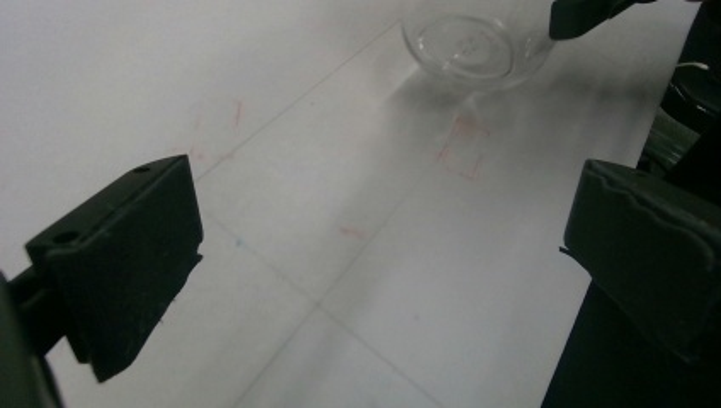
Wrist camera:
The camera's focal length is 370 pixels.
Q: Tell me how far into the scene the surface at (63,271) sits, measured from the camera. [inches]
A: 2 in.
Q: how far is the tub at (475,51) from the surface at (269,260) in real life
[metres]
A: 0.22 m.
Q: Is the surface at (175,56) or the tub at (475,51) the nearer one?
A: The surface at (175,56).
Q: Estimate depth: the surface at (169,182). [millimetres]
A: 74 mm.
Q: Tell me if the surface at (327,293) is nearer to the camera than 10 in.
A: Yes.
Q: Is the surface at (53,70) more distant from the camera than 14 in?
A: No.
